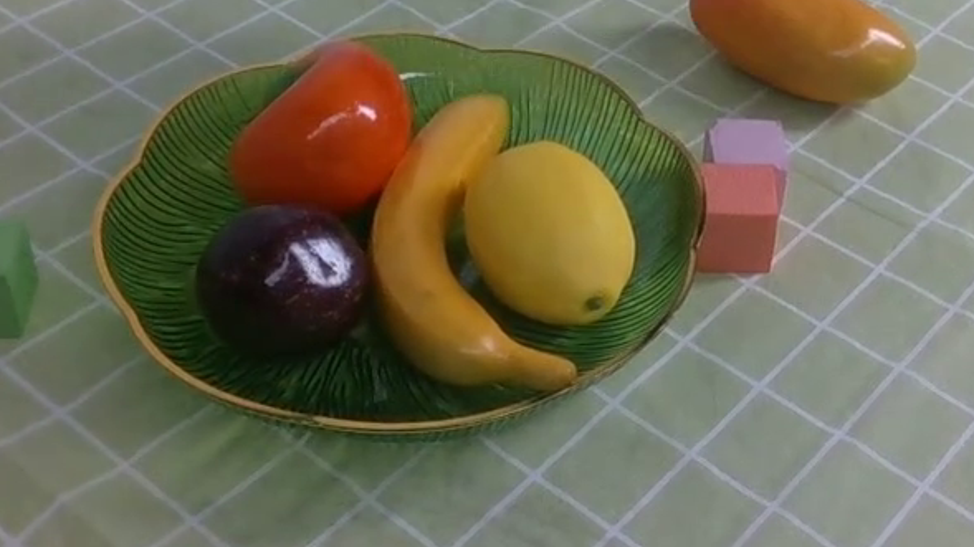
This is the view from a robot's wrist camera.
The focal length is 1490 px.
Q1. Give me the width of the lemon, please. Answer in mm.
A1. 64

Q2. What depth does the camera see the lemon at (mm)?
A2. 589

